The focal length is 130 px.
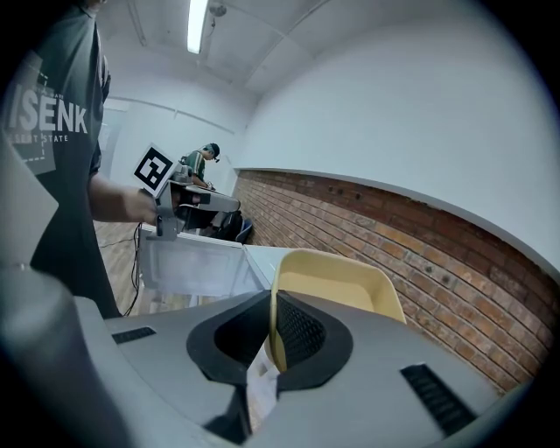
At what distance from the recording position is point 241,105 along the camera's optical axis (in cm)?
214.3

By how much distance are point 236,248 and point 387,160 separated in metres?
0.70

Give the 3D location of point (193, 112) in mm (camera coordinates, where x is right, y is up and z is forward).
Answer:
(-1623, 2097, 1784)

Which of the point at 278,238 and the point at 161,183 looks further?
the point at 278,238

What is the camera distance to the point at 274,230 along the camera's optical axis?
1.21 m

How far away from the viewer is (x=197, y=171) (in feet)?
4.57

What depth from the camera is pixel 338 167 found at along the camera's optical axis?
2.069ft

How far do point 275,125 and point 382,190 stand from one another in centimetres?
138.9

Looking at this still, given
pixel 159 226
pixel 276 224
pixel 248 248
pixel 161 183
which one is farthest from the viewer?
pixel 276 224

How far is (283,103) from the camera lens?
1.31 m

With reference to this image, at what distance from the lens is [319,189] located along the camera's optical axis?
87.6 cm

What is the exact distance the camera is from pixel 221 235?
148.4 centimetres

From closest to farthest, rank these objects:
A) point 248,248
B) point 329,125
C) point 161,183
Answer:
1. point 161,183
2. point 248,248
3. point 329,125

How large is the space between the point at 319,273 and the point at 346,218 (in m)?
0.62

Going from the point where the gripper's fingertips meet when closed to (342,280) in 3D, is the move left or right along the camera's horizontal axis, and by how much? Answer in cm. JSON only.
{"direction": "right", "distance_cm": 9.1}

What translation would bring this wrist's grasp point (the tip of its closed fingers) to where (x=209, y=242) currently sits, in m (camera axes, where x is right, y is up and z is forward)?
(-0.223, -0.010, 0.294)

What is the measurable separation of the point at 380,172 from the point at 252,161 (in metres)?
1.57

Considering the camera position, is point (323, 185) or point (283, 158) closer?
point (323, 185)

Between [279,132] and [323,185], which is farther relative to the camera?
[279,132]

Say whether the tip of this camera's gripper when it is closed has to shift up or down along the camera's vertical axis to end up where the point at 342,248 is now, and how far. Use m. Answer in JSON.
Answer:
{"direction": "down", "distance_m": 0.086}

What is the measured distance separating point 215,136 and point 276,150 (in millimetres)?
1873

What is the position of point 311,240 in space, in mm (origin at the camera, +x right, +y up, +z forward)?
(207, -111, 859)

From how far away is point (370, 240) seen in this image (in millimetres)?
563

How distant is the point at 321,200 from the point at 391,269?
0.57m

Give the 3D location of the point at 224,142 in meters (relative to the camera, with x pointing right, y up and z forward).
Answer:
(-1.121, 1.647, 2.313)

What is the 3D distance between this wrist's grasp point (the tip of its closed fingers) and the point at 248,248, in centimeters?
36.6

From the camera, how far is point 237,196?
2.35m
